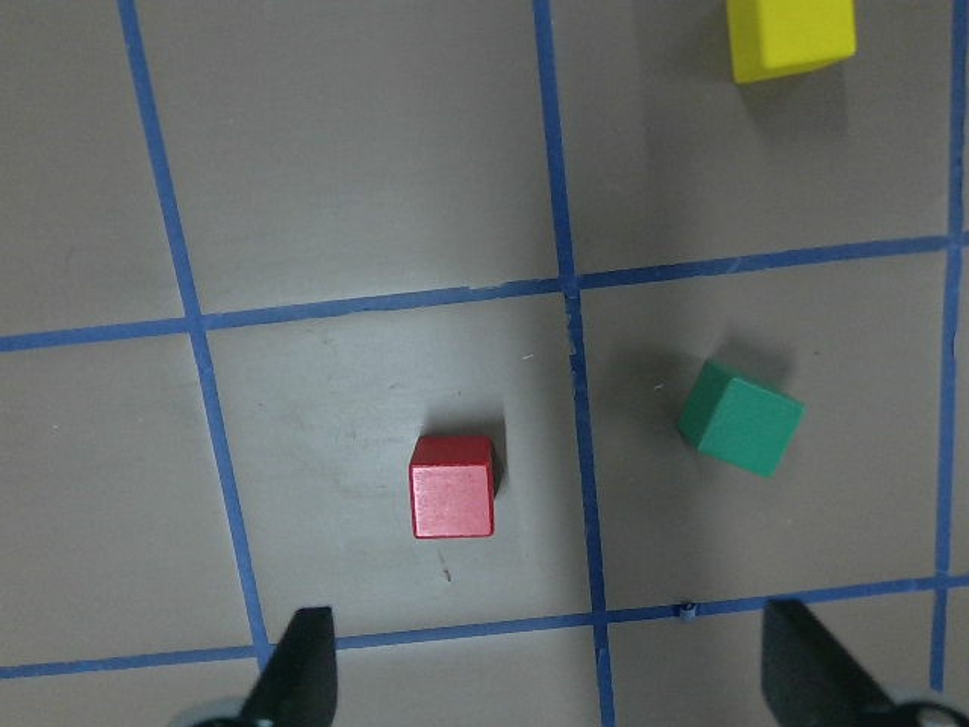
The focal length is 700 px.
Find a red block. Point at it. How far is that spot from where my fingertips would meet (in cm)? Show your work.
Where the fingertips would meet: pixel (543, 618), depth: about 16.0 cm
Red block: pixel (451, 473), depth: about 41.3 cm
Ahead = object depth - fingertip depth = 41.3 - 16.0 = 25.3 cm
Right of the fingertips: about -3.4 cm
Down from the fingertips: about 0.6 cm
Distance = sqrt(ahead^2 + right^2 + down^2) = sqrt(25.3^2 + (-3.4)^2 + 0.6^2) = 25.5 cm
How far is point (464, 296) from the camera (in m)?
0.441
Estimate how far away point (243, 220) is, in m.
0.430
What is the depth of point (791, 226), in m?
0.433
